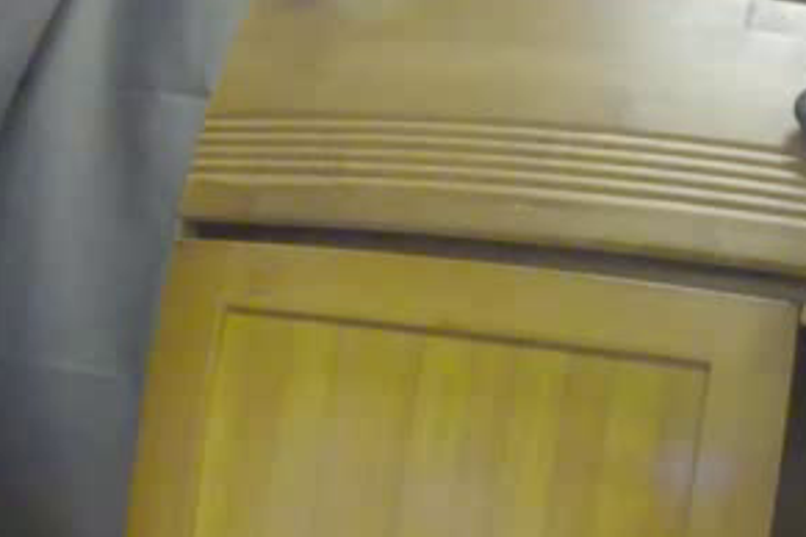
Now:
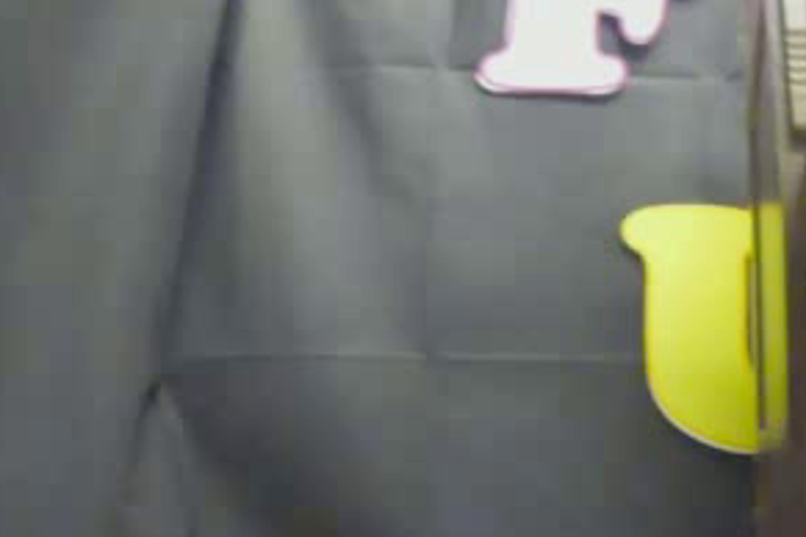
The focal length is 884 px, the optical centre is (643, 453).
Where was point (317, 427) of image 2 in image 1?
[26, 430]
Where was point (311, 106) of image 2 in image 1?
[91, 124]
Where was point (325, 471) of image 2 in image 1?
[26, 473]
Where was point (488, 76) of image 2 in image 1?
hidden
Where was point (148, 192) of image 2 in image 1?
out of view
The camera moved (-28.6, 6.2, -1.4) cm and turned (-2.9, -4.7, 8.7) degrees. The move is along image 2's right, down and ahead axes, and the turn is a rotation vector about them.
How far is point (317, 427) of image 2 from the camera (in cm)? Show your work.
Same point in image 1: (26, 430)
Lens distortion: too large to triangulate
Depth ≈ 91.1 cm
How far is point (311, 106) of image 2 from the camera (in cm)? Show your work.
Same point in image 1: (91, 124)
Lens distortion: too large to triangulate
Depth ≈ 92.3 cm
